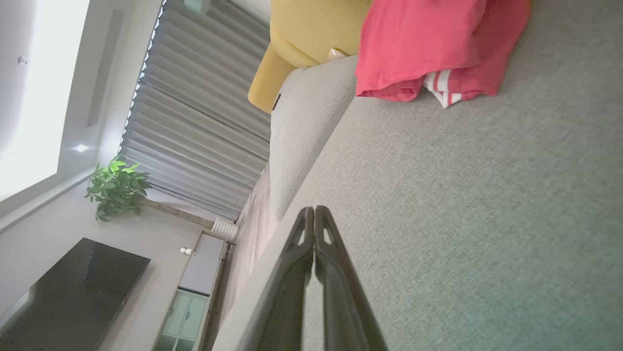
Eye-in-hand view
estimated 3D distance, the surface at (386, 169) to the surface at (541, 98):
0.12 meters
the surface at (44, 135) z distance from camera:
2.33 meters
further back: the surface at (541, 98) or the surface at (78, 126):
the surface at (78, 126)
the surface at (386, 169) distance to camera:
0.23 meters
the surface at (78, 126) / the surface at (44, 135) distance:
0.60 meters
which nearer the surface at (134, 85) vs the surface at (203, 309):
the surface at (203, 309)
